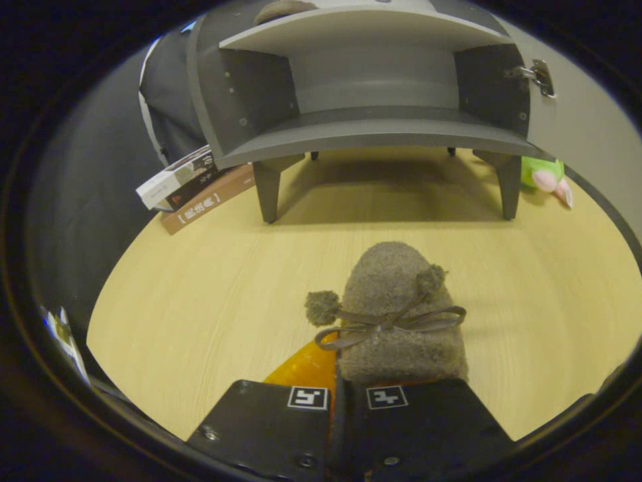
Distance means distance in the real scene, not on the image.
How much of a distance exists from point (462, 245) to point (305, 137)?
223 mm

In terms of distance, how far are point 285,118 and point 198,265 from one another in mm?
334

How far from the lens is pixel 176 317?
20.7 centimetres

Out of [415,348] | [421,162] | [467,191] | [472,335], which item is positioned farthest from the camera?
[421,162]

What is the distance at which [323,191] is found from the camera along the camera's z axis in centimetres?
35.3

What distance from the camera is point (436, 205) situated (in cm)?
26.8

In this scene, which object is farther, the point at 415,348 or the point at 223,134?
the point at 223,134

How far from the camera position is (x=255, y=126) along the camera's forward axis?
0.863ft

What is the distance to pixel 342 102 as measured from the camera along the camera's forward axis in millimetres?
379

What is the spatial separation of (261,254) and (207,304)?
10.1 centimetres

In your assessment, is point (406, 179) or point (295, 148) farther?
point (406, 179)

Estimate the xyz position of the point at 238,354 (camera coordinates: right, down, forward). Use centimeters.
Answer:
(-8.1, 11.9, 16.2)

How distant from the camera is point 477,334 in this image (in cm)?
12.8

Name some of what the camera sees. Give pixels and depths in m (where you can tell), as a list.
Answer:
- fuzzy brown shoe (396, 314)
- metal hinge (538, 75)
- wooden table (192, 294): 0.233 m
- grey shoe cabinet (373, 127): 0.205 m

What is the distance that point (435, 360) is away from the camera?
0.081 metres

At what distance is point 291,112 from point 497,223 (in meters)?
0.436

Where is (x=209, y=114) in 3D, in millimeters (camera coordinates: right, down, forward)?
(-135, -165, 179)

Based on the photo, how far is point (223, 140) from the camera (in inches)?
8.46
